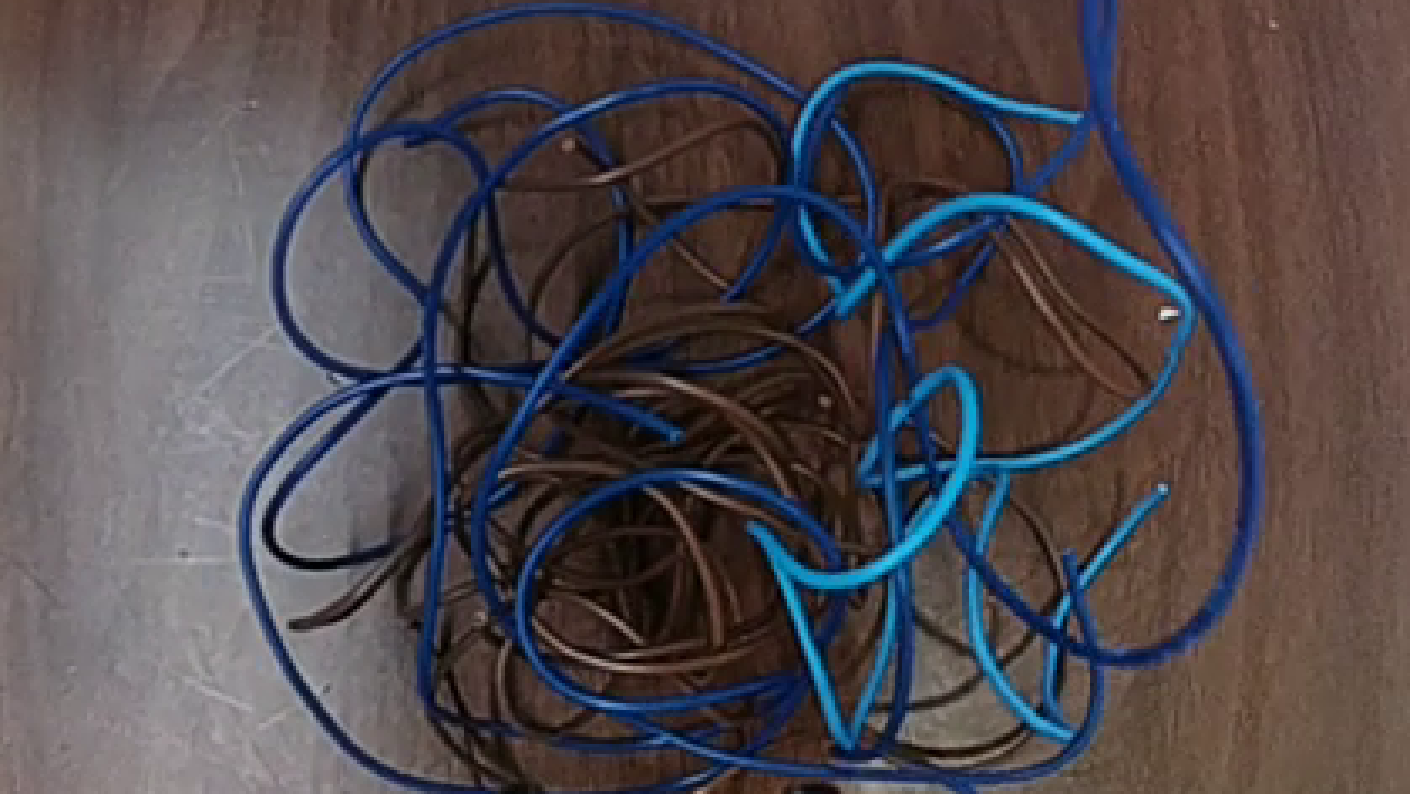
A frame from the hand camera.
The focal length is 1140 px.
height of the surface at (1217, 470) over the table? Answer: It's 0.000 meters up.
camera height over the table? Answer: The camera is at 0.203 meters.
